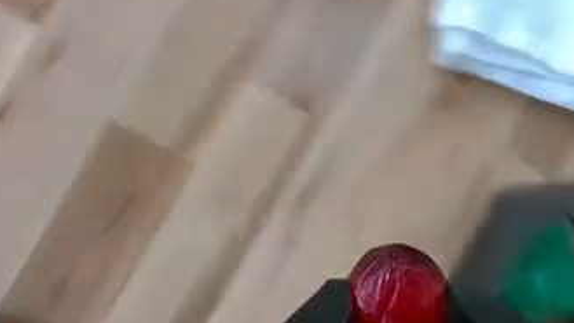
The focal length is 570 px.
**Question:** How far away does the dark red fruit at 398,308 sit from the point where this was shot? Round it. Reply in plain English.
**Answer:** Approximately 10 cm.

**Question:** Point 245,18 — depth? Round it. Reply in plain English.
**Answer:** Roughly 28 cm.

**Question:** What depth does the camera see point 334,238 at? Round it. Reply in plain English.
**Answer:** About 29 cm.

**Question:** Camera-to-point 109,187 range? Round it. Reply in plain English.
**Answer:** I'd say 27 cm.

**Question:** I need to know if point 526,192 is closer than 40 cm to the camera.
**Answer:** yes

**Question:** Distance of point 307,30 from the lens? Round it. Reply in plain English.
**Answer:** It's roughly 28 cm from the lens.

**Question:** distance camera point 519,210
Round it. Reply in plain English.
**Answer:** Maybe 27 cm.

